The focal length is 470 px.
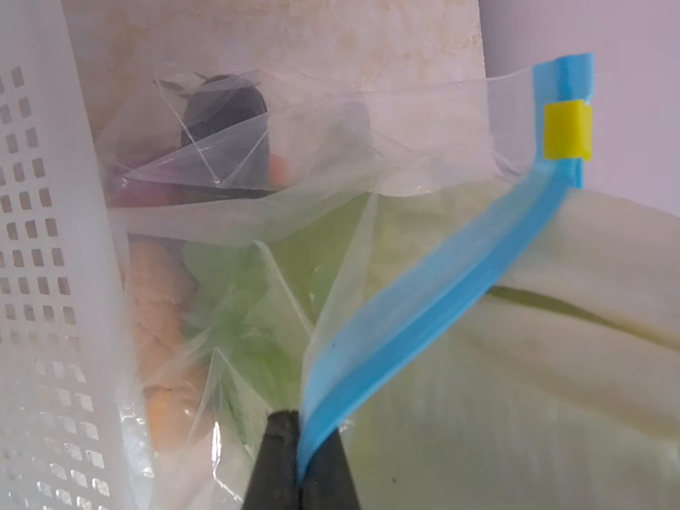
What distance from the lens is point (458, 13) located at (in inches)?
23.04

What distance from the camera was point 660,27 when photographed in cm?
57.0

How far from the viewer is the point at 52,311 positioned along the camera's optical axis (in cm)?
18.1

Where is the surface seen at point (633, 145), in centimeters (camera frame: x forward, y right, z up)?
(61.8, 36.6, 13.3)

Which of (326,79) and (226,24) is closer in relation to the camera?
(226,24)

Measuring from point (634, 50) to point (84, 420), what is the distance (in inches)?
26.94

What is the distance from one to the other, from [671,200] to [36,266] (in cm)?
67.8

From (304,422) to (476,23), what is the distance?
0.652m

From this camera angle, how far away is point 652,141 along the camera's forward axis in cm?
60.5

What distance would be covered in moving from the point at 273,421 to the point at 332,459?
1.4cm

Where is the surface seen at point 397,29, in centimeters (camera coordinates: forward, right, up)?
(48.5, 6.1, 22.8)

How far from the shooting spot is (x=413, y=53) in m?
0.510

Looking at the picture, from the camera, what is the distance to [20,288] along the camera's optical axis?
0.183 metres

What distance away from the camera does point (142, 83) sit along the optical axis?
274 mm

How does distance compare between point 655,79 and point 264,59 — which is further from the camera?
point 655,79

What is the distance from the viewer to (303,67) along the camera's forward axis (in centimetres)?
38.1

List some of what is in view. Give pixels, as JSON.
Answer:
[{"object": "zipper", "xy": [416, 295]}, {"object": "yellow slider", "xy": [567, 129]}]
